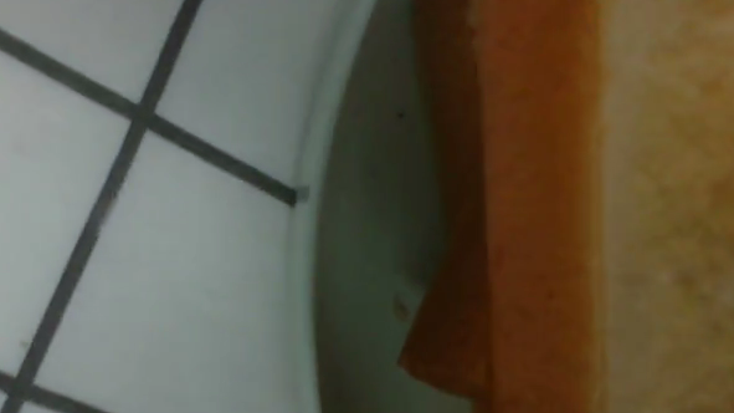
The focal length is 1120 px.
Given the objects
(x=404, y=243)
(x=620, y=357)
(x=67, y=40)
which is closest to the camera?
(x=620, y=357)

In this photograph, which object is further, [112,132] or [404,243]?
[404,243]

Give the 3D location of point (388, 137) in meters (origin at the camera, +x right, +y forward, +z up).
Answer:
(0.003, 0.168, 0.010)

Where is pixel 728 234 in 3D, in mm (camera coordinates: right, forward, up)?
(34, 113, -3)

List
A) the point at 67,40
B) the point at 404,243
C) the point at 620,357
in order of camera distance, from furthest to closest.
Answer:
1. the point at 404,243
2. the point at 67,40
3. the point at 620,357

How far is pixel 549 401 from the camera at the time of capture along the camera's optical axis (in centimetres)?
11.7

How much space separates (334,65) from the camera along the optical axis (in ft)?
0.520

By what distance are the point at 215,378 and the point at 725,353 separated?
0.243 feet

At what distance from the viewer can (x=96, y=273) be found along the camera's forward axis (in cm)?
15.0

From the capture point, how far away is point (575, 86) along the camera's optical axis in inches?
4.39

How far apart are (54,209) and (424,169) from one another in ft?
0.185

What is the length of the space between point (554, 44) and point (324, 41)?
5.7cm

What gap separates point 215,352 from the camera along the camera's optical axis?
0.526 ft

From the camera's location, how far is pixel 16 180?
143mm

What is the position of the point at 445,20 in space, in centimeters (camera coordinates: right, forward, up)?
(1.1, 16.4, 2.6)

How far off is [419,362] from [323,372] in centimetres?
1.4

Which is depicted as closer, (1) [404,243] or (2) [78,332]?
(2) [78,332]

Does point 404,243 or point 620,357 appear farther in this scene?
point 404,243

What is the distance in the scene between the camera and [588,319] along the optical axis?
112 mm

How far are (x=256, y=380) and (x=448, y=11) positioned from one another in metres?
0.060

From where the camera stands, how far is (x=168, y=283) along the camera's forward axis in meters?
0.156

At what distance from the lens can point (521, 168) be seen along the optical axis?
0.396ft
